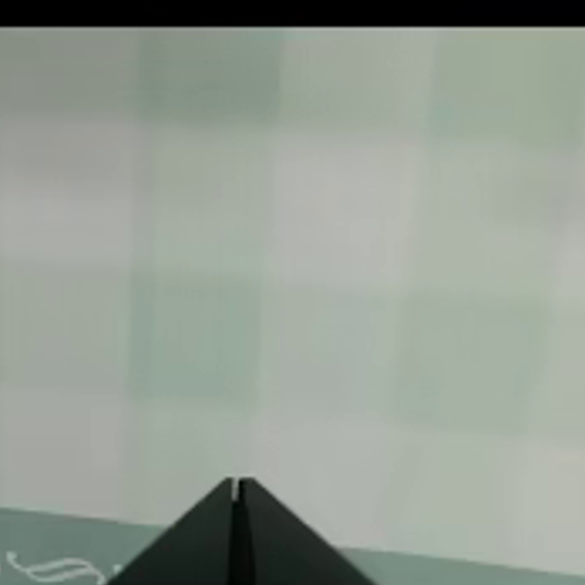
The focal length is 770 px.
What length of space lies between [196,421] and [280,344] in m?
0.036

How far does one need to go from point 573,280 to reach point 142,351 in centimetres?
12.6

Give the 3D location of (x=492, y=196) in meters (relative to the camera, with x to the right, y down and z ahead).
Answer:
(0.055, -0.026, 0.222)

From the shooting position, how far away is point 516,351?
229mm

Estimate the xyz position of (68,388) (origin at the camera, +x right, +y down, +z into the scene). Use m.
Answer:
(-0.070, 0.030, 0.235)

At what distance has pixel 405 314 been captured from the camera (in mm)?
228

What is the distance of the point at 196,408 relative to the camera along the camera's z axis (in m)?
0.235

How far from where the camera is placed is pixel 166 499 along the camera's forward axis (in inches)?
9.44

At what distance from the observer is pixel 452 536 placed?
0.239 metres

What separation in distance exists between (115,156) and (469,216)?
10.2 centimetres

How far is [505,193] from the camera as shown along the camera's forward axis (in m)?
0.222

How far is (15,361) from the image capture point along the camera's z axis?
23.4 cm

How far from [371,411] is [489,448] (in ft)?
0.121

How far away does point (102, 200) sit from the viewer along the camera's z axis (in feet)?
0.741

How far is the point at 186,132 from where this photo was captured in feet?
0.729

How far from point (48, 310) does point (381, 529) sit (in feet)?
0.406

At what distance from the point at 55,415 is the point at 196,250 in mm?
70

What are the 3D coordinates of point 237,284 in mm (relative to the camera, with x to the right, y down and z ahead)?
(-16, -2, 229)
